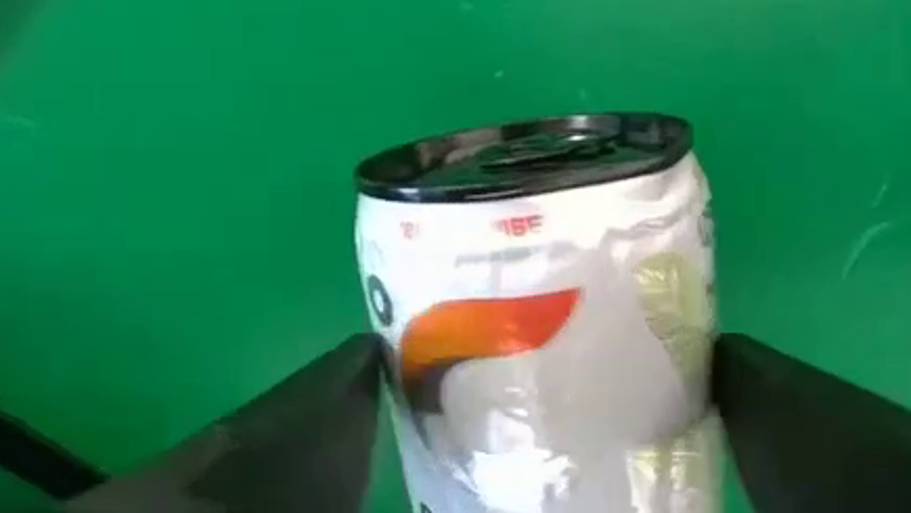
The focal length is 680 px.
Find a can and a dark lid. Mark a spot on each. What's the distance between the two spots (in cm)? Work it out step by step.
Can: pixel (532, 229), depth: about 8.2 cm
Dark lid: pixel (528, 172), depth: about 9.0 cm
Offset in the image plane: about 0.8 cm
Depth offset = 9.0 - 8.2 = 0.8 cm
Straight-line distance = sqrt(offset in the image plane^2 + depth offset^2) = sqrt(0.8^2 + 0.8^2) = 1.1 cm
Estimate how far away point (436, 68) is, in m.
0.13
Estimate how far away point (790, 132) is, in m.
0.14
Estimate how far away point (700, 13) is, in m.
0.13
